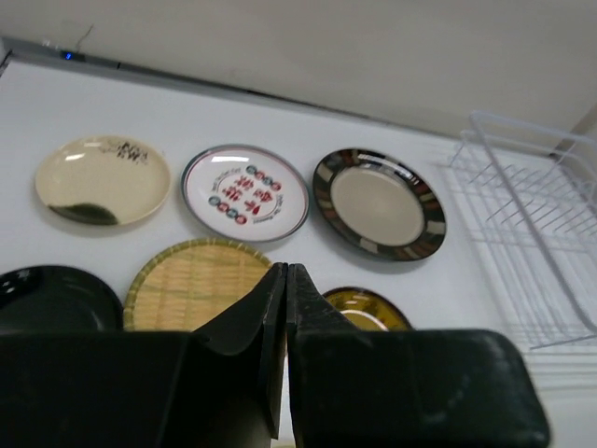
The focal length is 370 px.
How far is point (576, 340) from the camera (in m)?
0.524
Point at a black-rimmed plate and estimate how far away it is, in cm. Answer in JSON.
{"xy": [371, 198], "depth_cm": 58.0}
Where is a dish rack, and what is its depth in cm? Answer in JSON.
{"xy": [525, 181], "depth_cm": 77.0}
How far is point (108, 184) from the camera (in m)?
0.457
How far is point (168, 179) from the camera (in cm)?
47.8
